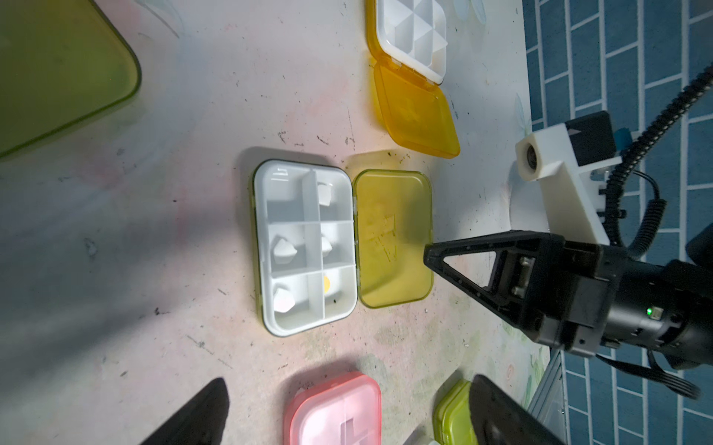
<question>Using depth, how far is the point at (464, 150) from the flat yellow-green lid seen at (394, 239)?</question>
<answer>15.9 cm.</answer>
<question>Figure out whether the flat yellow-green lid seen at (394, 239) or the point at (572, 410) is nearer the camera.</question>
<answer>The flat yellow-green lid seen at (394, 239).</answer>
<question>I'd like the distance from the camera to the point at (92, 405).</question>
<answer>10.5 cm.</answer>
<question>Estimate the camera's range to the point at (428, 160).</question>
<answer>25.4 cm.</answer>
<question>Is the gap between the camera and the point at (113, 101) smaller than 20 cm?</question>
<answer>Yes.</answer>
